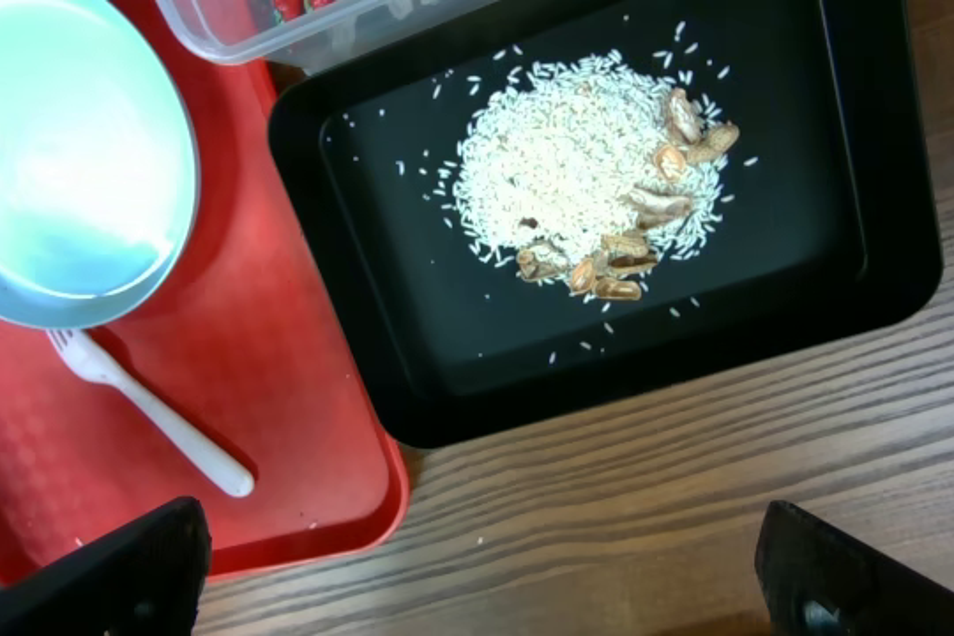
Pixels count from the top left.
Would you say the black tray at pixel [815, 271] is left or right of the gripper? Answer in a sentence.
With the gripper as reference, the black tray sits to the right.
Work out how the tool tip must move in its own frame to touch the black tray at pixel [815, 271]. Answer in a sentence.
In the gripper frame, the offset from the fingertips to the black tray at pixel [815, 271] is 16.7 cm to the right, 2.7 cm down and 20.1 cm forward.
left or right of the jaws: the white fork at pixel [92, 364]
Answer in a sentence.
With the gripper as reference, the white fork sits to the left.
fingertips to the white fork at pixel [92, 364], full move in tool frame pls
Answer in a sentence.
The hand-frame displacement from the fingertips to the white fork at pixel [92, 364] is 23.0 cm to the left, 9.3 cm down and 21.9 cm forward.
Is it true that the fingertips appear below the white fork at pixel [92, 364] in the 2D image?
Yes.
